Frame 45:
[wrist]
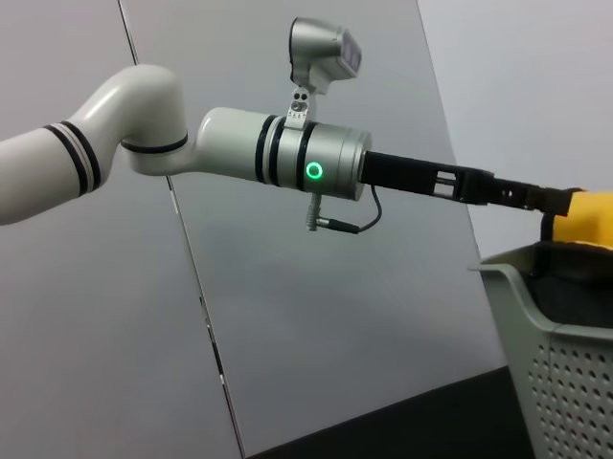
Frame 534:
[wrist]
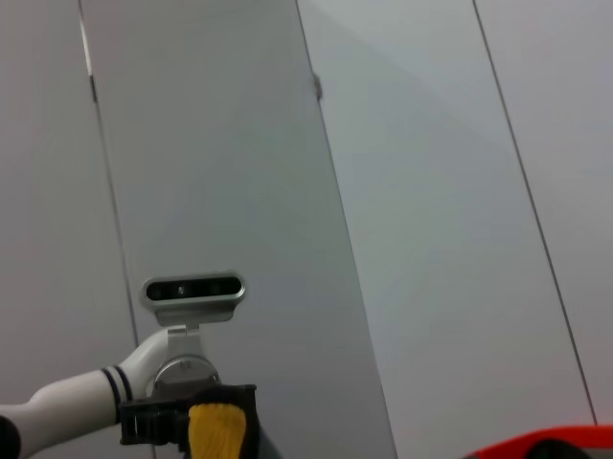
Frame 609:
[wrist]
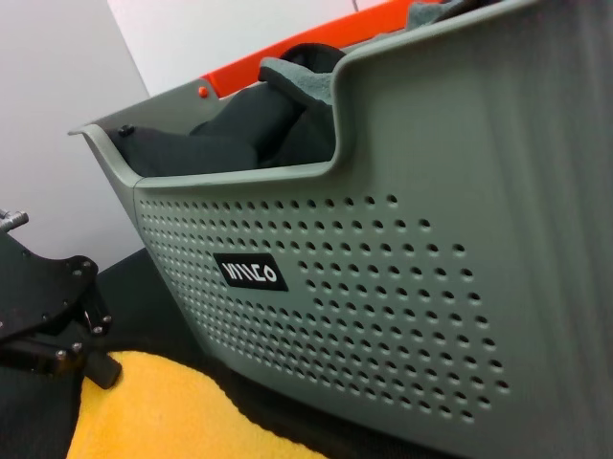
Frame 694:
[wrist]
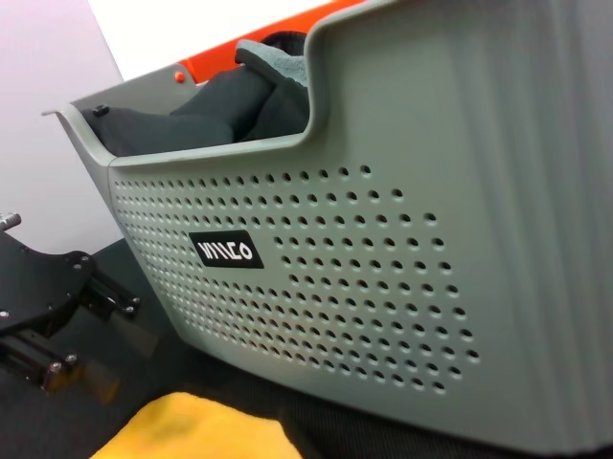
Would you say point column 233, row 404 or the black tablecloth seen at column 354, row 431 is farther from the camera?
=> point column 233, row 404
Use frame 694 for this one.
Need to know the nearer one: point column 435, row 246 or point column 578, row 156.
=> point column 578, row 156
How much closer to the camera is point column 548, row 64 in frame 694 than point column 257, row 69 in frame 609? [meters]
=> 0.330 m
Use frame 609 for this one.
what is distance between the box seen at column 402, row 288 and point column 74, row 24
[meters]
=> approximately 0.689 m
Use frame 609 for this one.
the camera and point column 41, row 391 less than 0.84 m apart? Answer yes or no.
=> yes
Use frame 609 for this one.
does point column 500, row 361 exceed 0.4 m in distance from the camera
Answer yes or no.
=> no
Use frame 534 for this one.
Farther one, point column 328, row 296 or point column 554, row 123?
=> point column 328, row 296
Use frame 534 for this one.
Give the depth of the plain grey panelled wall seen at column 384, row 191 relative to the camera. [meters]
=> approximately 0.990 m
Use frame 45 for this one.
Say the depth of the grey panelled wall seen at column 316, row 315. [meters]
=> approximately 0.762 m
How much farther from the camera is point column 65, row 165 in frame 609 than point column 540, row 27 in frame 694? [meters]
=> 0.589 m
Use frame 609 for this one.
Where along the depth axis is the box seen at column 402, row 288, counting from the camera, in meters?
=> approximately 0.231 m
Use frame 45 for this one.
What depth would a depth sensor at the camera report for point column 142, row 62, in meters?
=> approximately 0.724 m
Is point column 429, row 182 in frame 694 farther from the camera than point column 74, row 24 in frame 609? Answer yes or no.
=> no
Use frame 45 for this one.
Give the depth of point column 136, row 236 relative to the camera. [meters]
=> approximately 0.702 m
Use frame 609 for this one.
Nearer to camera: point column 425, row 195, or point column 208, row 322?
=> point column 425, row 195
